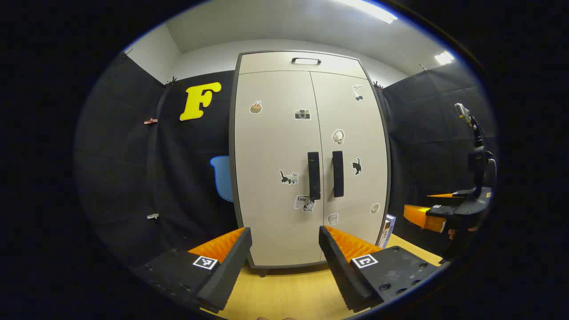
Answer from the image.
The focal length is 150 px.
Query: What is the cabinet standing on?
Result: A light wooden surface
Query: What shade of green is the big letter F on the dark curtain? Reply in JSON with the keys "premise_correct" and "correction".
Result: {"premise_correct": false, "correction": "The letter F is yellow, not green."}
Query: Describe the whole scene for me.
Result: A pale two-door cabinet with dark handles and scattered stickers stands in front of the camera, with dark curtains on both sides. Two black and orange gripper fingers with square markers reach in from the bottom, and part of another robot arm is visible on the right. A yellow letter F hangs on the curtain to the left, and there are lights on the ceiling.
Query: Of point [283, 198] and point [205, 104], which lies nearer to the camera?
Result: point [283, 198]
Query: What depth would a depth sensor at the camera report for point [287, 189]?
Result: roughly 40.6 cm
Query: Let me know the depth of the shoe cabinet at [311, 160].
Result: roughly 37.2 cm
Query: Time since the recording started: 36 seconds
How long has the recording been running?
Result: 36 seconds
